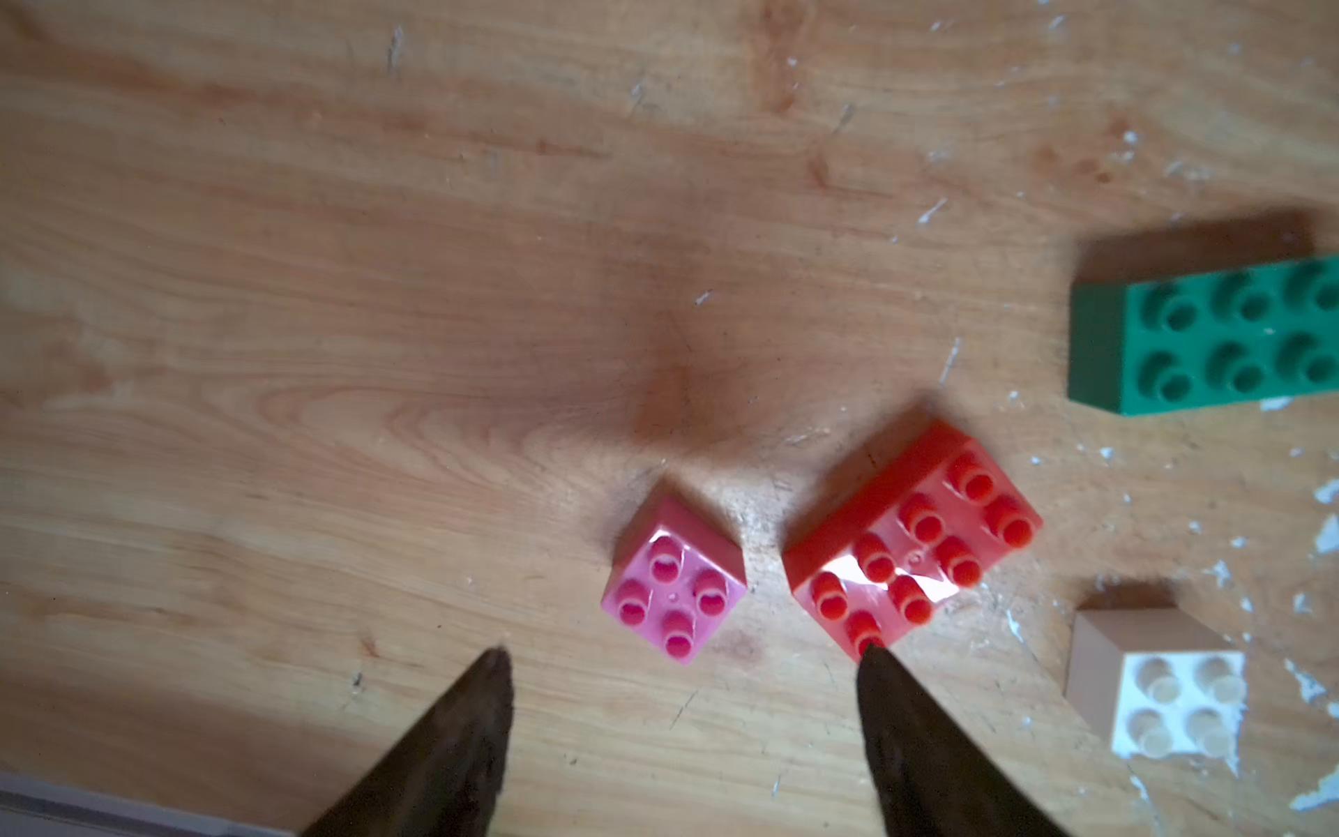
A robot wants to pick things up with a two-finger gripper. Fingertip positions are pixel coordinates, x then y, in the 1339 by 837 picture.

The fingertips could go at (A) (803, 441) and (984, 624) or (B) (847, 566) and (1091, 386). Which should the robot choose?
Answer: A

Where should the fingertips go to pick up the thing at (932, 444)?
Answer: [[836, 472], [952, 601]]

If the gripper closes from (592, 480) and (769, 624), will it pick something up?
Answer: Yes

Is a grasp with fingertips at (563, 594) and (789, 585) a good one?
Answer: No

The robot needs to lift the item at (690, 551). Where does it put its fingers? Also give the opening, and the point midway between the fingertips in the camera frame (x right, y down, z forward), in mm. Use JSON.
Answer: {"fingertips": [[599, 511], [743, 620]], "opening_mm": 57, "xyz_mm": [-1, 48, 148]}

